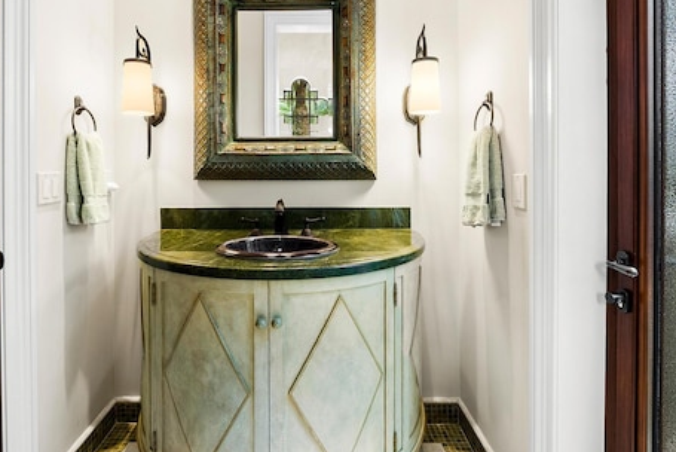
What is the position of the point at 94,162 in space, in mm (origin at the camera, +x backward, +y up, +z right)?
(-1767, 240, -928)

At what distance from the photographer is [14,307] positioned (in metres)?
1.34

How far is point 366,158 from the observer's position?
2196mm

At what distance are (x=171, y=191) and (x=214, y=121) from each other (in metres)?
0.38

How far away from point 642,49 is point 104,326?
2154 millimetres

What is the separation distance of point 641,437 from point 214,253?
127 centimetres

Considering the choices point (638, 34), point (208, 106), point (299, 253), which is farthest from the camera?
point (208, 106)

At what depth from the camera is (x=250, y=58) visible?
2167mm

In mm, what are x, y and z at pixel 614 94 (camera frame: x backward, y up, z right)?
(-1300, 338, 707)

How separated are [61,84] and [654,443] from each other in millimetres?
2085

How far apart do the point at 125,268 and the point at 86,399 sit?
59 cm

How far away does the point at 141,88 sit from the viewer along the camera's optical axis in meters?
1.95

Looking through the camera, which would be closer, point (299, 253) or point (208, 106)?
point (299, 253)

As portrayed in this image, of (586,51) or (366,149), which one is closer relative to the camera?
(586,51)

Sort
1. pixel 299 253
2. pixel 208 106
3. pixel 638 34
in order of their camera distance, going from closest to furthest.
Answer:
pixel 638 34
pixel 299 253
pixel 208 106

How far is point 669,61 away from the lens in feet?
3.75

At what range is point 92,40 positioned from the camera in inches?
75.6

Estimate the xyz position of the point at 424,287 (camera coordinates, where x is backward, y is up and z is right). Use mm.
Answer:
(-2259, -288, 394)

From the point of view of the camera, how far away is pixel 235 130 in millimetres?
2174

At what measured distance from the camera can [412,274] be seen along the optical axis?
1.68m

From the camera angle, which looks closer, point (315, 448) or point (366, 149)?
point (315, 448)

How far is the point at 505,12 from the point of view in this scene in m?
1.70

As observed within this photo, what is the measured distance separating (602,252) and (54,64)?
1836 mm
